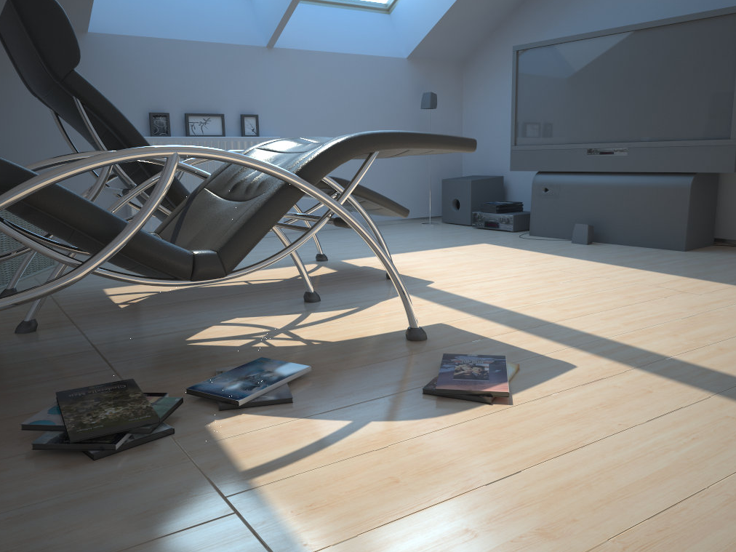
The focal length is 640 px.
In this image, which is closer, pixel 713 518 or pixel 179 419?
pixel 713 518

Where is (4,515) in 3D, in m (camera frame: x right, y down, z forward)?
(-0.66, 0.44, 1.18)

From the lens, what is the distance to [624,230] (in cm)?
439

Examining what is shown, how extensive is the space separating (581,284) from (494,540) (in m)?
2.27

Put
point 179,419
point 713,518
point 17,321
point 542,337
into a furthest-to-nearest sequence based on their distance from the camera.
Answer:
point 17,321, point 542,337, point 179,419, point 713,518

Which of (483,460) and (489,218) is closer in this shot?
(483,460)

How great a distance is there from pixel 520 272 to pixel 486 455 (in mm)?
2224

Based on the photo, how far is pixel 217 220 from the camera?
2151mm

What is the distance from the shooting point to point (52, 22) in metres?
2.37

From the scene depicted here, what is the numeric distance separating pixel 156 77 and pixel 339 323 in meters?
3.09

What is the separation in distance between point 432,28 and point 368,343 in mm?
4102

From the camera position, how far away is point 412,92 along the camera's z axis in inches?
235

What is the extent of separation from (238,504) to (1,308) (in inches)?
31.0

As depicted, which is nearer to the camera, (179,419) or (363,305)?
(179,419)

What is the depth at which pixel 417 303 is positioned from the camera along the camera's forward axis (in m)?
2.80

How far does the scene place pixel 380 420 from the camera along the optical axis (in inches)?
61.6

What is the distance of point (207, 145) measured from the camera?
485 centimetres

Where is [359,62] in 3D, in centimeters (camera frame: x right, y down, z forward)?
(-7, -185, 561)

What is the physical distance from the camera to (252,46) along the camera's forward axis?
5.06 metres

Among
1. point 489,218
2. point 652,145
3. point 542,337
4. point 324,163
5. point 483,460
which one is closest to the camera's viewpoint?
point 483,460

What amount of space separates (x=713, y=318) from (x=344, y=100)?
385cm

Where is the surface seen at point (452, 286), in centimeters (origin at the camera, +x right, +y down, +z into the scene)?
(41, 5, 315)

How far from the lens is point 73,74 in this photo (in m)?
2.45
